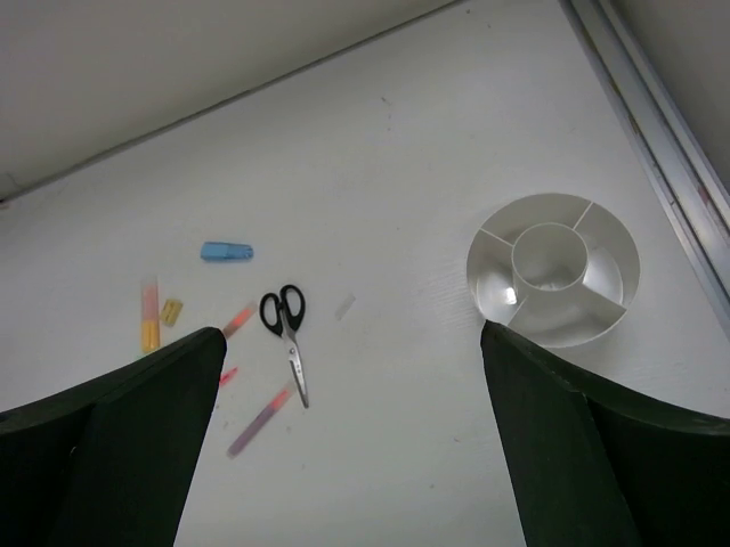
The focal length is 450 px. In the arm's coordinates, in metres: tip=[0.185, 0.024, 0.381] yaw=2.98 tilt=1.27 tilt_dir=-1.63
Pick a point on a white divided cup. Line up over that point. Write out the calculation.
White divided cup: at (554, 269)
Going straight down, the gripper lands at: (480, 417)
Error right in the image ≈ 0.089 m
Error up in the image ≈ 0.116 m
Image right, in the arm's axes = (cos(yaw), sin(yaw)) = (cos(2.98), sin(2.98)) = (-0.987, 0.161)
Image up, in the arm's axes = (-sin(yaw), cos(yaw)) = (-0.161, -0.987)
Move = error right × image right + error up × image up = 0.089 × (-0.987, 0.161) + 0.116 × (-0.161, -0.987) = (-0.107, -0.100) m
Target = tip + move = (0.185, 0.024) + (-0.107, -0.100) = (0.078, -0.076) m
Distance to move = √((-0.107)² + (-0.100)²) = 0.146 m
Already lined up (within 0.02 m)? 0.146 ≥ 0.02, so no
